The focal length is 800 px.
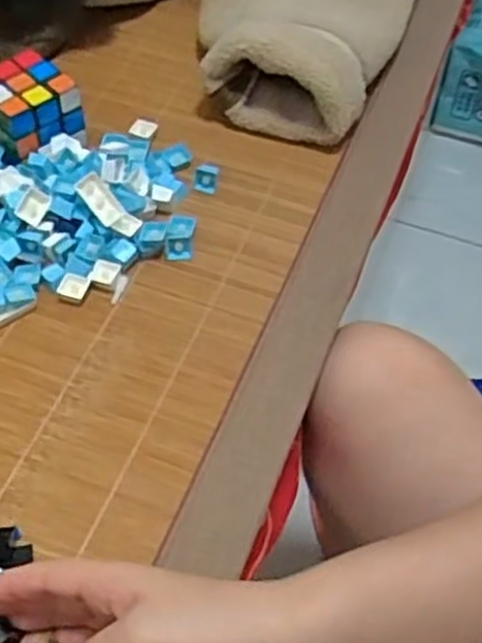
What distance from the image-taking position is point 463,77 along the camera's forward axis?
4.171 feet

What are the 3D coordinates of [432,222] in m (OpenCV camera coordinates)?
(0.300, -0.155, 1.244)

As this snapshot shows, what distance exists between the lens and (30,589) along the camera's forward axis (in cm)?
39.1

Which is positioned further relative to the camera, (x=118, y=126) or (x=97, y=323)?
(x=118, y=126)

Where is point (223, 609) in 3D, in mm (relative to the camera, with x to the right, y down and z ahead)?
(-7, 123, 347)

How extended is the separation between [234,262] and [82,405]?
0.151m

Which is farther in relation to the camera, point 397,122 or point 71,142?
point 397,122

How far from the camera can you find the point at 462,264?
1.207 metres

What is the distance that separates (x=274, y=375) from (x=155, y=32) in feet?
1.276

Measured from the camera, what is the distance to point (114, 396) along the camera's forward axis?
508mm

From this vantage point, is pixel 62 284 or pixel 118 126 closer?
pixel 62 284

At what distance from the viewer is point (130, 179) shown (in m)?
0.613

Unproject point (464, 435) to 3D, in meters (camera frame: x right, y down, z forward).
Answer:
(0.149, 0.075, 0.532)

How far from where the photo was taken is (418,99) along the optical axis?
68.9cm

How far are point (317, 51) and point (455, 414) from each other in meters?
0.290

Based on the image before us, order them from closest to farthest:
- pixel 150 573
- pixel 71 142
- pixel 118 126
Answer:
pixel 150 573
pixel 71 142
pixel 118 126

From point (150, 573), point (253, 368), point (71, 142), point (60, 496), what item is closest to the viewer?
point (150, 573)

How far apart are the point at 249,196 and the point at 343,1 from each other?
0.233 m

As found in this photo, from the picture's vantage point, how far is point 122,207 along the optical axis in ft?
1.890

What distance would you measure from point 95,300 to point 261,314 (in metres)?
0.113

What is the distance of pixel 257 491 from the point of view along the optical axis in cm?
47.7

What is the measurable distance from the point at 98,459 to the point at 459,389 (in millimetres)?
246

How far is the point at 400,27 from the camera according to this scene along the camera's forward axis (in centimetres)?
71.1
